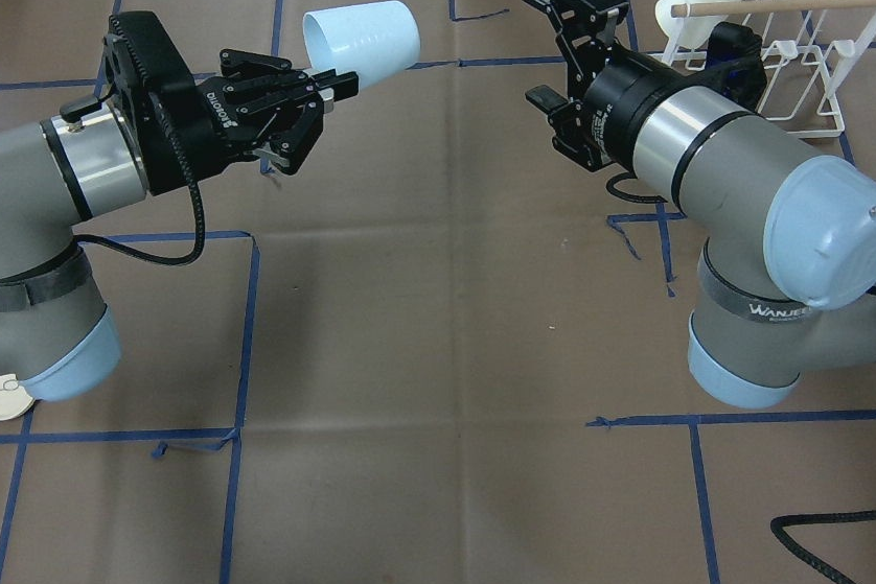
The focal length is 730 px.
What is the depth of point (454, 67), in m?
0.983
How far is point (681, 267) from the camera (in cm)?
84.2
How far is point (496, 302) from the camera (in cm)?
83.8
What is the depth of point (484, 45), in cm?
99.1
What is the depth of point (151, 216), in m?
0.912
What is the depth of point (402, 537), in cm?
74.5
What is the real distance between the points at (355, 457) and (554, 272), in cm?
30.5
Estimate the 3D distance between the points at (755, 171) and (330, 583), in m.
0.573
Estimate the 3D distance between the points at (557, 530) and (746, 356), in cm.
35.4
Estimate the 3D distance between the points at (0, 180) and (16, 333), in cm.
11.2
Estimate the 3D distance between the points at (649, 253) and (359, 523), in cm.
44.4
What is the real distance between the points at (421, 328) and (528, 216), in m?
0.188
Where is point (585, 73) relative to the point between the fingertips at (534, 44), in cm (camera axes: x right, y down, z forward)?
2.8, 4.3, -7.9
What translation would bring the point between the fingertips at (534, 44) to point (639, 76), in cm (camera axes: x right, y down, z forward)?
5.4, 5.6, -12.9
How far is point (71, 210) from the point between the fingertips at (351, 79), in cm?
23.8
